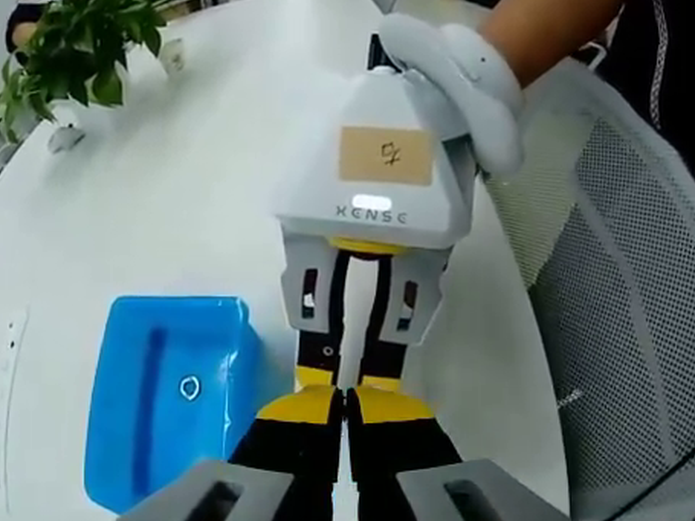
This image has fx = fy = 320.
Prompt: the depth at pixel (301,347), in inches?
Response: Close to 7 in.

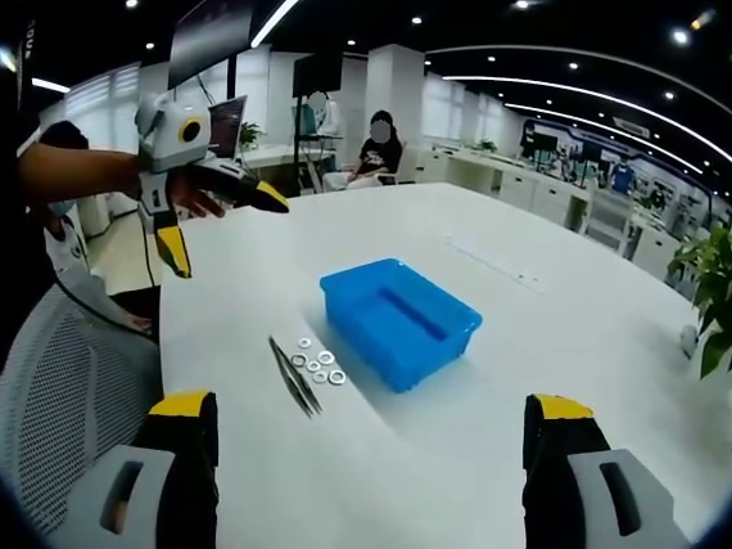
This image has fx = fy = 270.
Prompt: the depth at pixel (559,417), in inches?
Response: Close to 3 in.

